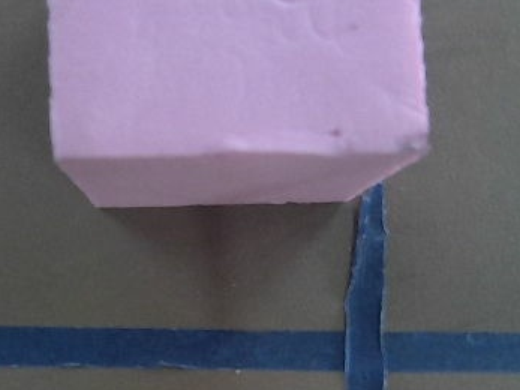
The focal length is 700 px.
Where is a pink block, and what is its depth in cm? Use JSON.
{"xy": [236, 30], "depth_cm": 11.6}
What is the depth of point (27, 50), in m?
0.175
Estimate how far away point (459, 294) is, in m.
0.173
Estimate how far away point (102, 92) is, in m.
0.114
